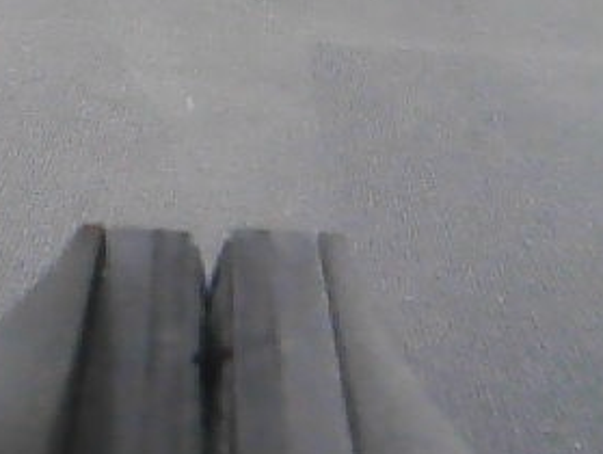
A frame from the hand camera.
I'd like the distance from the camera to the spot at (465, 24). Give it in cm. Just the number. -> 64
Quick one: the spot at (277, 277) or the spot at (480, 442), which is farther out from the camera? -> spot at (480, 442)
Depth check: is the spot at (122, 368) in front of the spot at (571, 284) from the camera's point of view? -> Yes
Which sits in front relative to the camera, the spot at (487, 368) or the spot at (31, 3)? -> spot at (487, 368)
Not the pixel distance, the real one: how far is the spot at (31, 3) from the spot at (122, 368), in cm? Just the number. -> 55
